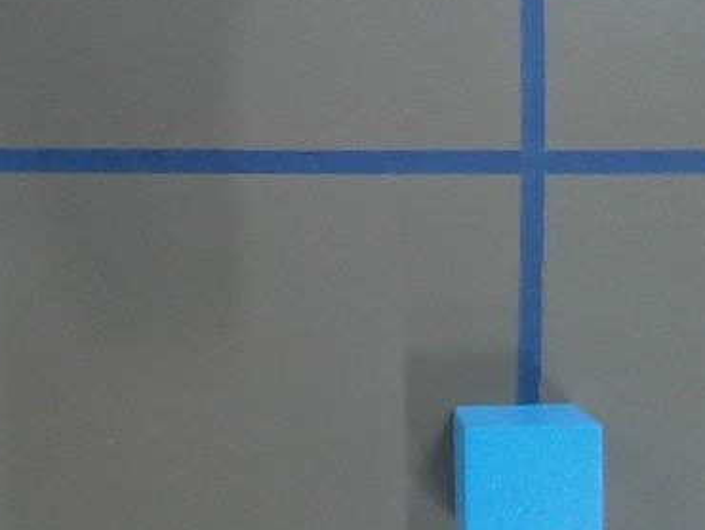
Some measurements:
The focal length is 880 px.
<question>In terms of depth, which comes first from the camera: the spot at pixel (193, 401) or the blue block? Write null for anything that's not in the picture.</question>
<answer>the blue block</answer>
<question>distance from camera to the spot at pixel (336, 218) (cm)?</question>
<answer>37.1 cm</answer>
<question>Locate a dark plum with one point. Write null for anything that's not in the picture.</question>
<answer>null</answer>
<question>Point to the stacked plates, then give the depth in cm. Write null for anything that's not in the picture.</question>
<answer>null</answer>
